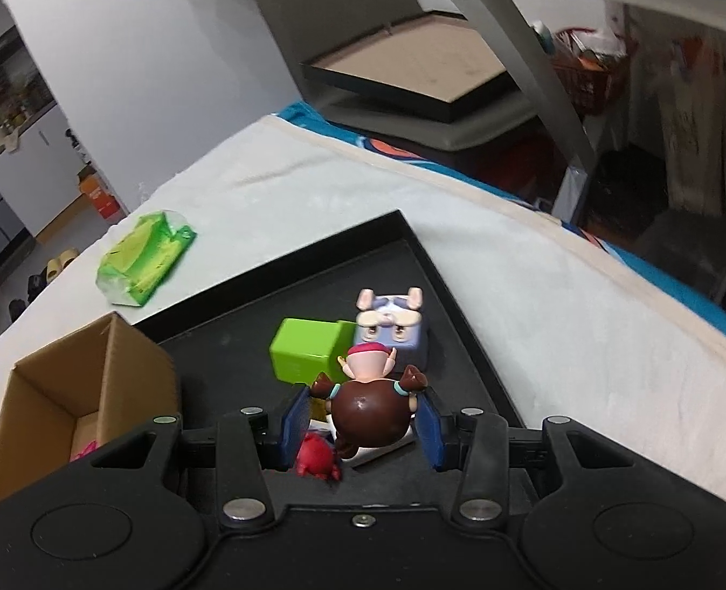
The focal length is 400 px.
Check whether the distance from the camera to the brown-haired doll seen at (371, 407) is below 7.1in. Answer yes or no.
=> yes
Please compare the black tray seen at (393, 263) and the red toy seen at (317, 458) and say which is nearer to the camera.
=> the red toy
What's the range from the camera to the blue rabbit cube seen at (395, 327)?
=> around 262mm
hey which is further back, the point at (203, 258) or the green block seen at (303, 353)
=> the point at (203, 258)
